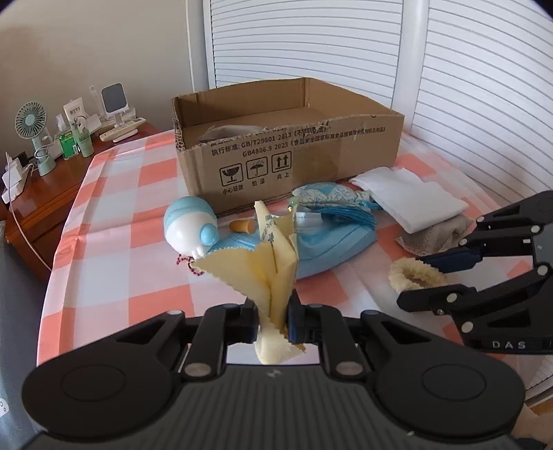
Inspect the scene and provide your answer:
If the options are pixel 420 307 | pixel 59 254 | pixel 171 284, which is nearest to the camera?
pixel 420 307

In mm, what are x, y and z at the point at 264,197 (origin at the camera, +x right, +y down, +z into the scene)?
(-9, -34, 253)

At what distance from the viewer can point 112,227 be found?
9.43 inches

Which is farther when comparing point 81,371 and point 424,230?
point 424,230

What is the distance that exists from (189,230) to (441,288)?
0.18 meters

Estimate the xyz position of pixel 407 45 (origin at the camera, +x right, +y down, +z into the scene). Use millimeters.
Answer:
(248, -344, 333)

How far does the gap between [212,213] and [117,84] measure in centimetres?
61.7

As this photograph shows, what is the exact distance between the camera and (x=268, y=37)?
23.11 inches

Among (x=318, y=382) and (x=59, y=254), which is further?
(x=59, y=254)

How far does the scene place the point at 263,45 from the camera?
62.0 centimetres

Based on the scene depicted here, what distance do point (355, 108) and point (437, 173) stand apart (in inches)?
5.96

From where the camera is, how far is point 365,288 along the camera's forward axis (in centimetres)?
18.6

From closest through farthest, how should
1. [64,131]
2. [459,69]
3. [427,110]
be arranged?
[459,69] → [427,110] → [64,131]

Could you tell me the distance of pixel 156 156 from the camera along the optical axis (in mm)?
352

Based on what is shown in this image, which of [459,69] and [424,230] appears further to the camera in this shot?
[459,69]

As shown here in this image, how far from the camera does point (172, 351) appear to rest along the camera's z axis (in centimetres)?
7.4

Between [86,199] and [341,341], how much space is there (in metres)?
0.35

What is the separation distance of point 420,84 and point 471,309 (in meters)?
0.45

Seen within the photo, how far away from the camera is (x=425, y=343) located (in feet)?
0.21

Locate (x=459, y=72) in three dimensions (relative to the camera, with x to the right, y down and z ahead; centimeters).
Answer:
(32.6, -28.0, 29.2)

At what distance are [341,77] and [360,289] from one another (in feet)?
1.77

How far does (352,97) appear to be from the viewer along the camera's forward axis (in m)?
0.33

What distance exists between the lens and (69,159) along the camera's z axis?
1.686 ft
